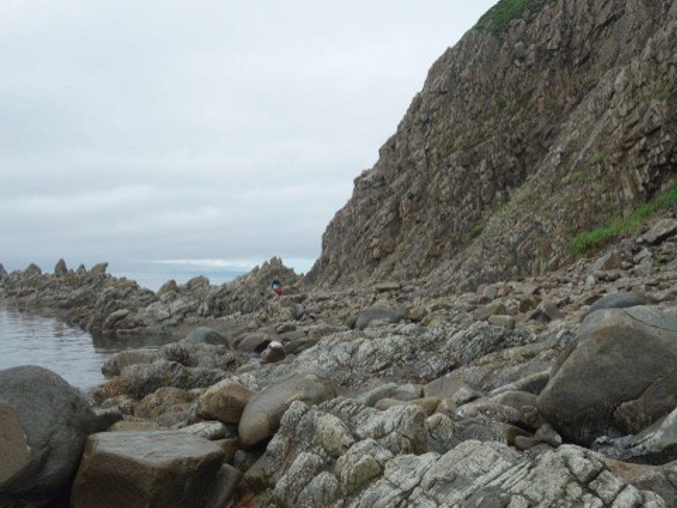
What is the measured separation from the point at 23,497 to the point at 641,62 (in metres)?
31.9

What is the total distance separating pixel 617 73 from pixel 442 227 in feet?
46.9

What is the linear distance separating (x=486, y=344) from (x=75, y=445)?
949 centimetres

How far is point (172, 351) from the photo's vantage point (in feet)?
75.6

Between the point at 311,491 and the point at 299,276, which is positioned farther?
the point at 299,276

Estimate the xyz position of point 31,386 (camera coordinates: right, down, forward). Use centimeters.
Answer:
(-497, 214, 1024)

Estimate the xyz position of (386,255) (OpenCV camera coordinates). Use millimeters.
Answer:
(3579, 108, 48044)

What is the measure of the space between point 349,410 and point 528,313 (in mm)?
10257

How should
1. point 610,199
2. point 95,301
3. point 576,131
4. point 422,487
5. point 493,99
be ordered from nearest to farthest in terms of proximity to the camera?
point 422,487 → point 610,199 → point 576,131 → point 493,99 → point 95,301

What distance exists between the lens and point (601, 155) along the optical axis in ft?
105

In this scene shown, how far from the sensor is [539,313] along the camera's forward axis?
59.3 feet

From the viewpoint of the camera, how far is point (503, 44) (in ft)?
159

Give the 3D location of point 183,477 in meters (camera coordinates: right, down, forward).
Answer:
(-2.27, 3.29, 9.34)

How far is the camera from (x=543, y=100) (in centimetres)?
4548

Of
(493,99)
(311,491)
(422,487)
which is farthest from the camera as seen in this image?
(493,99)

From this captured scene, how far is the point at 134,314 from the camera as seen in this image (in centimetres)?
5057

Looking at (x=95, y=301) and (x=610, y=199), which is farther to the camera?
(x=95, y=301)

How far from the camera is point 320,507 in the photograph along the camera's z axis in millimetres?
8200

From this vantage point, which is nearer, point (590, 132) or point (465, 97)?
point (590, 132)

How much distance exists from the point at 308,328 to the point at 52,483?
1997cm

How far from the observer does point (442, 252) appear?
43.9 metres

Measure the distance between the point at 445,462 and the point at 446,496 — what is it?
49 cm

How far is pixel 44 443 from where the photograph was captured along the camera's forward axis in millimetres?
9717
